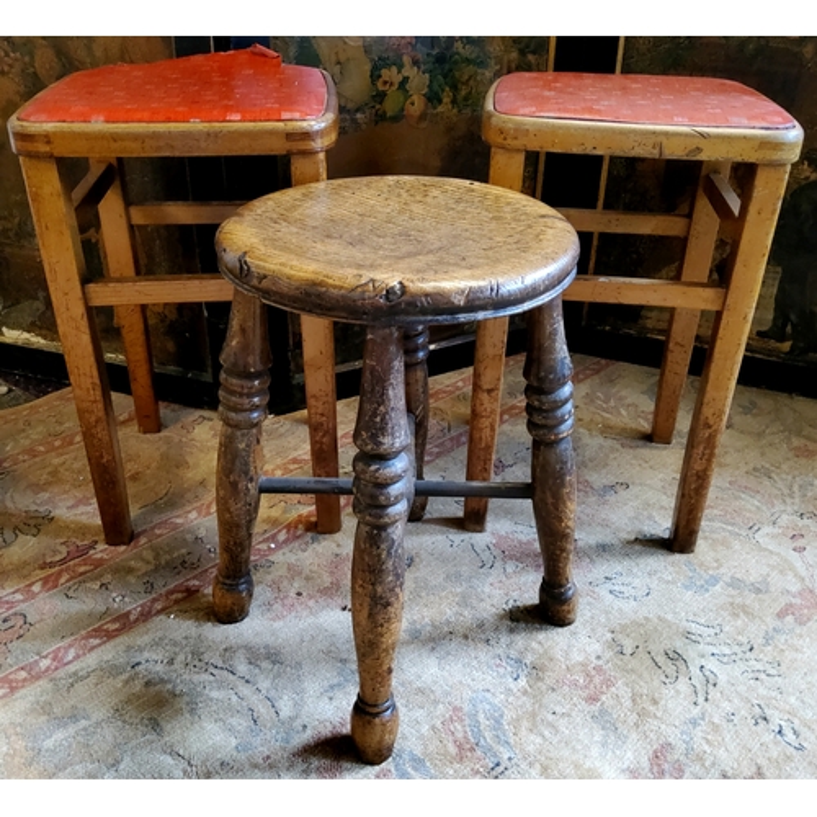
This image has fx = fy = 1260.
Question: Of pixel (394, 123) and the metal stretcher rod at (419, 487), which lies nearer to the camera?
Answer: metal stretcher rod at (419, 487)

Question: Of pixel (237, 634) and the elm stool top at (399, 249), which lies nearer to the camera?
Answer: elm stool top at (399, 249)

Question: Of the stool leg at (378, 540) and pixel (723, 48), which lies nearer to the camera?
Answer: stool leg at (378, 540)

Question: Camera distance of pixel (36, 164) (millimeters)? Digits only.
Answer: 1223

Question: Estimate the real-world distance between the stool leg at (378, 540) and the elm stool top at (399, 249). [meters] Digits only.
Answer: 0.246

